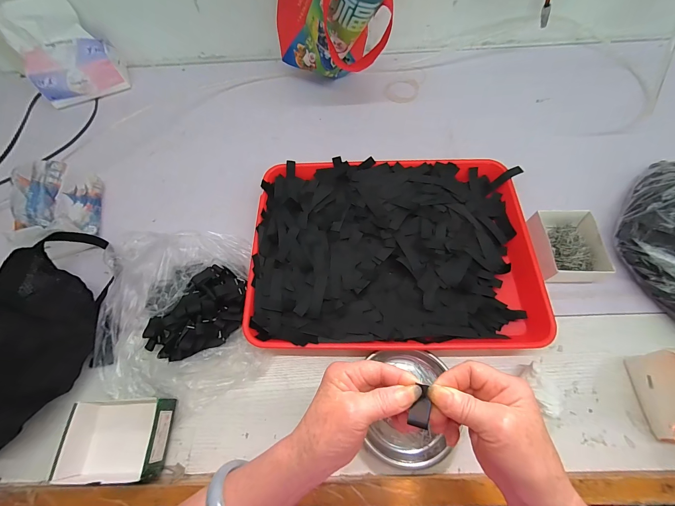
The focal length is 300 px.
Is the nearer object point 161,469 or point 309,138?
point 161,469

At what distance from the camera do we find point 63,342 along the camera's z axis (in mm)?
371

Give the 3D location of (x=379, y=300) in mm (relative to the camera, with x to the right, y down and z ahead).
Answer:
(59, 65, 408)

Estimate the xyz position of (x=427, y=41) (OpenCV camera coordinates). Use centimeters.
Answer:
(19.8, -46.5, 64.8)

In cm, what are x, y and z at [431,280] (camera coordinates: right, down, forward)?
(13.1, 3.9, 41.1)

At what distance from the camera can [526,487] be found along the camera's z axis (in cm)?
20.5

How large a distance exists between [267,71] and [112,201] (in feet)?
1.32

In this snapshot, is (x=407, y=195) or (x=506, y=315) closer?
(x=506, y=315)

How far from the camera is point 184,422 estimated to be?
368 millimetres

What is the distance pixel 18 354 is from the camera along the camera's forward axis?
1.115ft

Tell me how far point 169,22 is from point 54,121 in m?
0.32

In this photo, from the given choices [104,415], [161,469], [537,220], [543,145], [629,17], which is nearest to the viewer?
[161,469]

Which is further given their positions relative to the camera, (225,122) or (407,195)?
(225,122)

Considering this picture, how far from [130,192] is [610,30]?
1007 mm

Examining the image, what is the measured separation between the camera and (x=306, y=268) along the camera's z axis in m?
0.43

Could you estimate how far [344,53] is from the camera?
517 mm

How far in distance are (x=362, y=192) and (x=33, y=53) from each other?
68.4cm

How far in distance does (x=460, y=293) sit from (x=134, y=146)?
638 millimetres

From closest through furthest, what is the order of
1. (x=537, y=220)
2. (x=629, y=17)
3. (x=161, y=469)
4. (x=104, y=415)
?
(x=161, y=469) < (x=104, y=415) < (x=537, y=220) < (x=629, y=17)

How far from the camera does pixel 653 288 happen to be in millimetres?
400

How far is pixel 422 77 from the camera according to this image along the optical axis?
24.80 inches

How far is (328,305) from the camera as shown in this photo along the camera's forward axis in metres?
0.40

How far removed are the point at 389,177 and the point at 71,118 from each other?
0.68 metres
